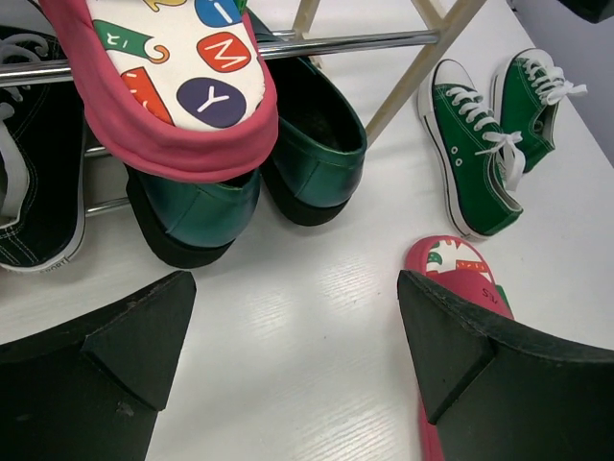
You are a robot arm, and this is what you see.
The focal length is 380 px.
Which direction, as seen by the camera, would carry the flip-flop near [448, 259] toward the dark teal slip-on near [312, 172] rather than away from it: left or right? Left.
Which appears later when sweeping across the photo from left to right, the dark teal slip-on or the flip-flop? The flip-flop.
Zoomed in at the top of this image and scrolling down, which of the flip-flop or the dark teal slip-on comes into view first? The dark teal slip-on.
